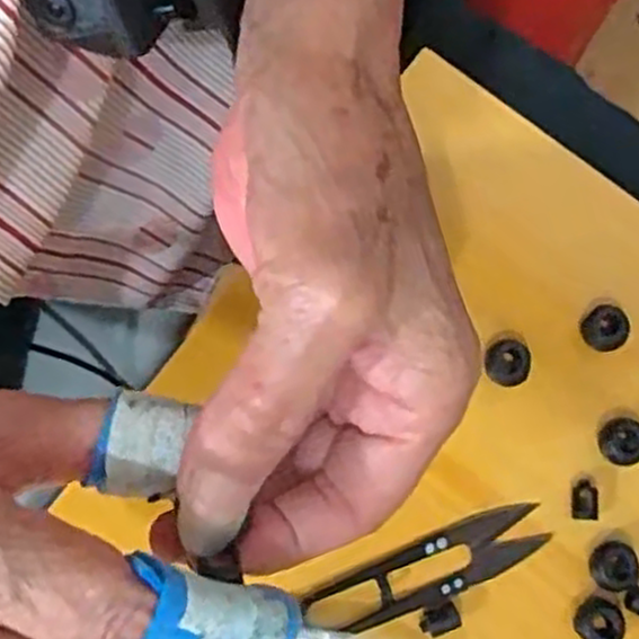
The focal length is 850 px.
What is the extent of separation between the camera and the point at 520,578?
0.31 meters

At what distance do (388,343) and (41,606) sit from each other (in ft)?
0.28

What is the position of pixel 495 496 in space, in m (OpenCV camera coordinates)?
(0.066, 0.067, 0.318)

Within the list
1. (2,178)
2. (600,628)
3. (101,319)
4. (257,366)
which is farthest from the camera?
(101,319)

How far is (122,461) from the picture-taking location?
0.19 metres

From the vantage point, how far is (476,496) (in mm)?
317

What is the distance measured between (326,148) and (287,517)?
87 mm

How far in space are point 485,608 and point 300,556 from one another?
5.49 inches

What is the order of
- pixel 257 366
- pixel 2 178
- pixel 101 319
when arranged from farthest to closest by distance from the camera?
pixel 101 319 > pixel 2 178 > pixel 257 366

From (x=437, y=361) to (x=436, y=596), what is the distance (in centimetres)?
15.1

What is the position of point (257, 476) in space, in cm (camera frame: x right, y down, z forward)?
(-1.4, 3.5, 18.8)

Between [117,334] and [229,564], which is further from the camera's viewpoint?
[117,334]

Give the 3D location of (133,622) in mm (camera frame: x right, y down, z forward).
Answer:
(-35, 57, 158)

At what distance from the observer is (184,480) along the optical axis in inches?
7.28

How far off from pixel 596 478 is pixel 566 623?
0.180ft

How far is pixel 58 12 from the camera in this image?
0.22 meters

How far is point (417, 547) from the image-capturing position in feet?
1.02

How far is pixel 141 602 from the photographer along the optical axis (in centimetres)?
15.9

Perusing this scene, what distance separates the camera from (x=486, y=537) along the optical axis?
1.034 feet

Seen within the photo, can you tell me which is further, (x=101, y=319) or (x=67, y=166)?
(x=101, y=319)

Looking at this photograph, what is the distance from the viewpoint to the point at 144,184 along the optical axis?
1.090 feet

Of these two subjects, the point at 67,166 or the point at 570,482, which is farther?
the point at 570,482

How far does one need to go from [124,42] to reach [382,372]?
0.11 m
